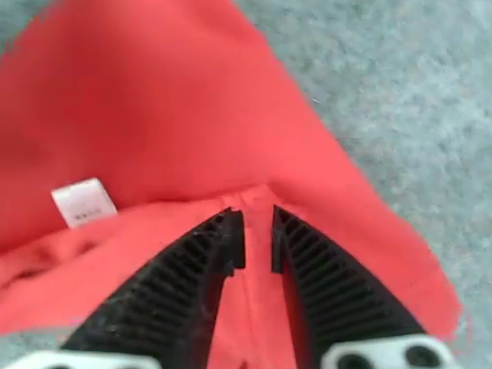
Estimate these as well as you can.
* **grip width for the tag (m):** 0.019
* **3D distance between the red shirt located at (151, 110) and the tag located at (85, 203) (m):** 0.043
